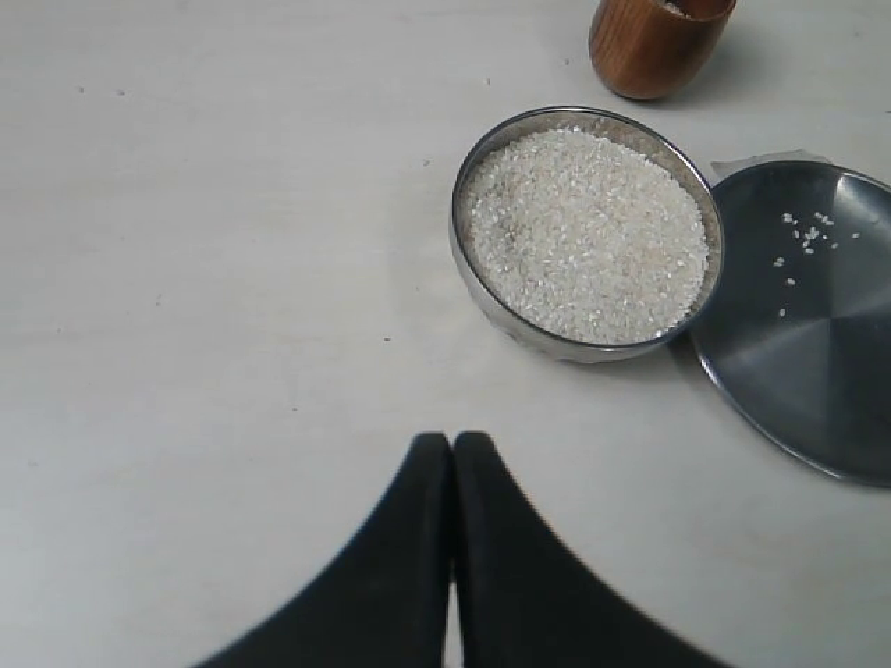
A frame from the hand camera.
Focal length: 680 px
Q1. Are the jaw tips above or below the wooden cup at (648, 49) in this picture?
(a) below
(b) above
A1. a

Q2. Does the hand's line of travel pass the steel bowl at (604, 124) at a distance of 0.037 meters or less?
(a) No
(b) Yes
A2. a

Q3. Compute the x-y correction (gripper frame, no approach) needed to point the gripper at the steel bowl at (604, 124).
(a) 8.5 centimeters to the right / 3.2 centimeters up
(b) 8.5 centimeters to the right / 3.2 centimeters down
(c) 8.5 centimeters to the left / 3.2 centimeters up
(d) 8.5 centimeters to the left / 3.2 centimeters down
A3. a

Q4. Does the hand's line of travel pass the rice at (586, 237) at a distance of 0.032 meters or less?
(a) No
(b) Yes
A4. a

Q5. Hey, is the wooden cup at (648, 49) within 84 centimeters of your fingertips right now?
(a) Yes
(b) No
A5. a

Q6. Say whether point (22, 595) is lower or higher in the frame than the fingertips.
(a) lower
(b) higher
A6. a

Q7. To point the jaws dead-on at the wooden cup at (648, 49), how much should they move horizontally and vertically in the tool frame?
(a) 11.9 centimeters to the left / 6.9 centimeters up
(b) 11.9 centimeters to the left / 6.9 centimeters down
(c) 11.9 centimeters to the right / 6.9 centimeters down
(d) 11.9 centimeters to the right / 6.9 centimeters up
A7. d

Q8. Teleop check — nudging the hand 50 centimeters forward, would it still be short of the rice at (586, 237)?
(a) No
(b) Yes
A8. a

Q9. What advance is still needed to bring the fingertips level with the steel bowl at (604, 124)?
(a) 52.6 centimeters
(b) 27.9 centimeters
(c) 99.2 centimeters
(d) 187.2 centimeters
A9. b

